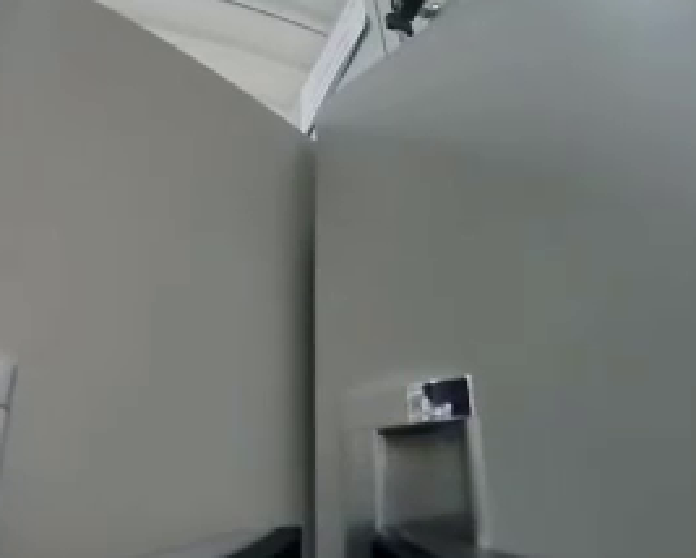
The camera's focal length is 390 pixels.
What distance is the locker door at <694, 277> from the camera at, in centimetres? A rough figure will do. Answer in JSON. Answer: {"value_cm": 8}
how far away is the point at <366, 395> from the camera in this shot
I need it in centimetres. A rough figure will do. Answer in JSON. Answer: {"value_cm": 12}
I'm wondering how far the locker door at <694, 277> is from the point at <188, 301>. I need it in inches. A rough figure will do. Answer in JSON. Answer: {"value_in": 6}
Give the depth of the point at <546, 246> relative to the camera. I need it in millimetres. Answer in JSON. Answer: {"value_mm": 105}
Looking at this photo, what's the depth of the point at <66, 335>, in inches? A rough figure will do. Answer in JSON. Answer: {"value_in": 4}
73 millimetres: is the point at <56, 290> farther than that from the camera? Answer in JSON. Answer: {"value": true}
